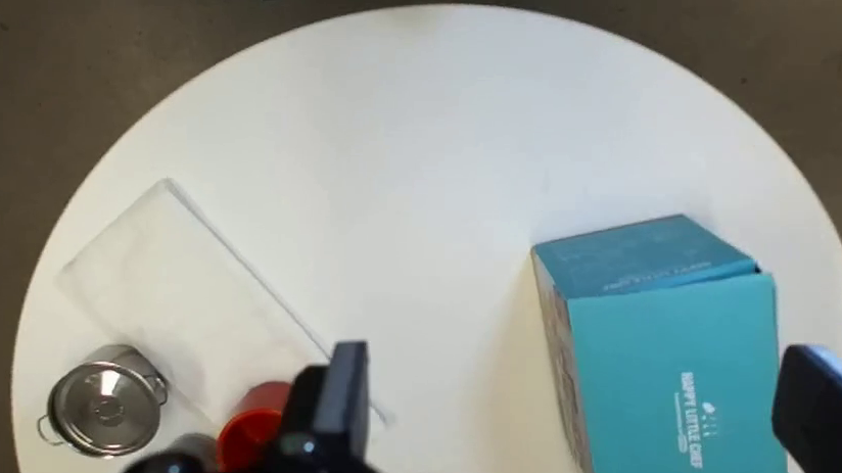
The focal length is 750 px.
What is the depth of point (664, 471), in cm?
62.3
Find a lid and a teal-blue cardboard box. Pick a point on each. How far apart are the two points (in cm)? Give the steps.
Lid: at (103, 408), depth ≈ 72.3 cm
Teal-blue cardboard box: at (657, 297), depth ≈ 57.9 cm
Gap across the image ≈ 50.2 cm
Depth gap = 72.3 − 57.9 = 14.4 cm
Distance = √(gap across the image² + depth gap²) = √(50.2² + 14.4²) = 52.2 cm
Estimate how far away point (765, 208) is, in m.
0.740
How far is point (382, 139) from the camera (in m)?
0.716
